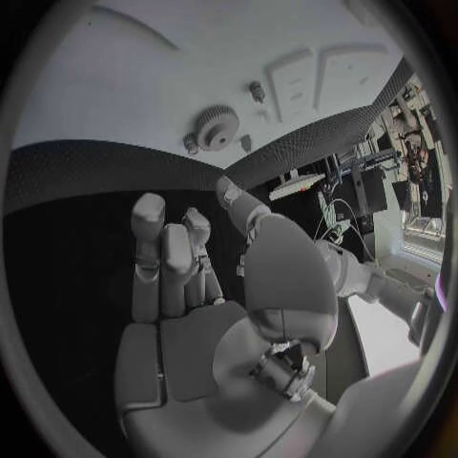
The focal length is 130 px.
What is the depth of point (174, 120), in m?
0.122
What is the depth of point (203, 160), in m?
0.247
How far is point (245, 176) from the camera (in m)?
0.474
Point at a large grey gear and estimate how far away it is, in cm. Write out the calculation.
Location: (218, 124)
Edges: (198, 145), (233, 110)
Size in the image = √((233 − 198)² + (145 − 110)²) = 49 px
Real size ≈ 5.6 cm
Depth = focal length × real size / size in the image = 130 × 5.6 / 49 = 14.9 cm
